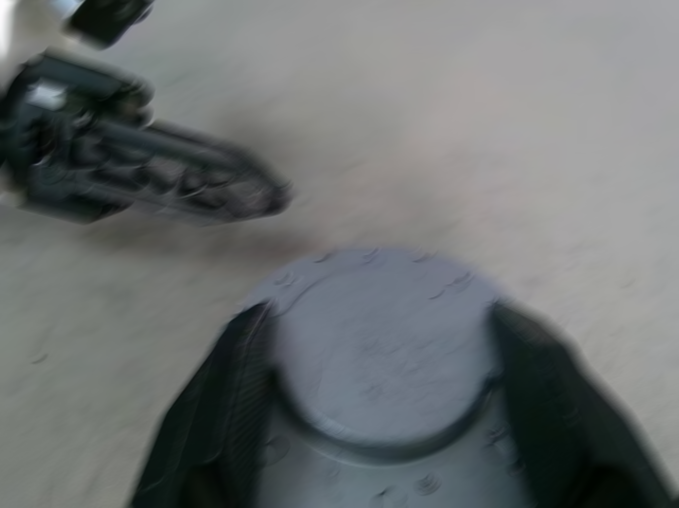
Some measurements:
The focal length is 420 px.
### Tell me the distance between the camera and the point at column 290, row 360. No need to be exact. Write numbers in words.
ten centimetres

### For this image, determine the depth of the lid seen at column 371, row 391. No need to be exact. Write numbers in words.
nine centimetres

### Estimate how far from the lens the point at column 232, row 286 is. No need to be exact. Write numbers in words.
nineteen centimetres

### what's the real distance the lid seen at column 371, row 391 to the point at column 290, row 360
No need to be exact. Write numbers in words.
two centimetres

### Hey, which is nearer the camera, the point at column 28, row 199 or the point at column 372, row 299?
the point at column 372, row 299

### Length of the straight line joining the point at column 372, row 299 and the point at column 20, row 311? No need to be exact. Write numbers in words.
seventeen centimetres

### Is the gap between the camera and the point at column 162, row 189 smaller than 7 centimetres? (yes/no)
no

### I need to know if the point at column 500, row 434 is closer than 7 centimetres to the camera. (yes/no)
no

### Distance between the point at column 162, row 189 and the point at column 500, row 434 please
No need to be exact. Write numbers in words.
thirteen centimetres

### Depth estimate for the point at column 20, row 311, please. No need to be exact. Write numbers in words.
nineteen centimetres

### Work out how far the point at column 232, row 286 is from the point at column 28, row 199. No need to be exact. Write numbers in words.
eight centimetres

